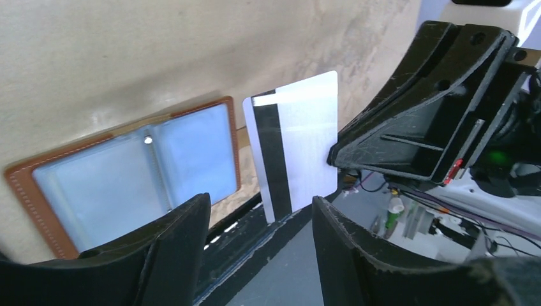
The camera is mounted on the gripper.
The jaws are nearer to one of the brown cover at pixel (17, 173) and the card holder at pixel (100, 186), namely the card holder.
